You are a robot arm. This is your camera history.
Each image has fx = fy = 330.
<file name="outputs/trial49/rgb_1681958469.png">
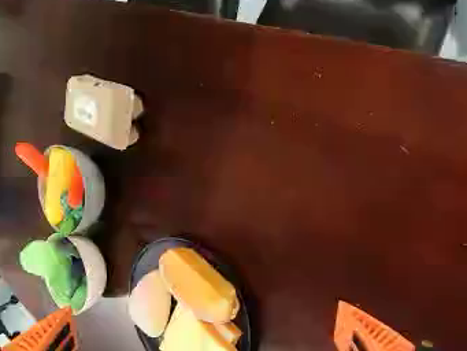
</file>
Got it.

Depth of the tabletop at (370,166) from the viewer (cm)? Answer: 37.3 centimeters
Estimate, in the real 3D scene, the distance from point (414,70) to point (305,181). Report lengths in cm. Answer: 14.9 centimeters
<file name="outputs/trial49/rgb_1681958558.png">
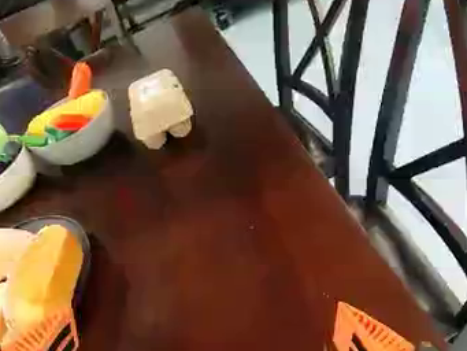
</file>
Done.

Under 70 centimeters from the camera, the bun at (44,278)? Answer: yes
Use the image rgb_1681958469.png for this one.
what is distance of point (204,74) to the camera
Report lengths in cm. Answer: 49.3 centimeters
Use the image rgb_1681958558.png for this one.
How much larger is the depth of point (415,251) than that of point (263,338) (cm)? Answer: 39.1 centimeters
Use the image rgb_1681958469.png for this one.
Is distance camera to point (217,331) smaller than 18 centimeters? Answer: no
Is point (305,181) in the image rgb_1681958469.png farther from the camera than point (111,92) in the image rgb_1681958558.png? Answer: no
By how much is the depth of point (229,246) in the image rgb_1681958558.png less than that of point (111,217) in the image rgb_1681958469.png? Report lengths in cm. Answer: 26.2 centimeters
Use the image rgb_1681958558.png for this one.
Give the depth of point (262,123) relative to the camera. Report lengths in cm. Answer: 51.5 centimeters
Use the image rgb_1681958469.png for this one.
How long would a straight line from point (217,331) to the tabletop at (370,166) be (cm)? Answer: 30.0 centimeters
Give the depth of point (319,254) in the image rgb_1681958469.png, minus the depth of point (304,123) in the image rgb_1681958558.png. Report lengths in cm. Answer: -65.1 centimeters
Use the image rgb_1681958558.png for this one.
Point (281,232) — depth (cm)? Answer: 35.2 centimeters
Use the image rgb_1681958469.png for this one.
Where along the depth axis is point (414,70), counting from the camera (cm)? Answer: 35.4 centimeters
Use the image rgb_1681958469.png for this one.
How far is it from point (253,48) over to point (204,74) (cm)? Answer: 8.1 centimeters
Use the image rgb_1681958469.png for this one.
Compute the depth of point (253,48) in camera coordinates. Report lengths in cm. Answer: 44.9 centimeters
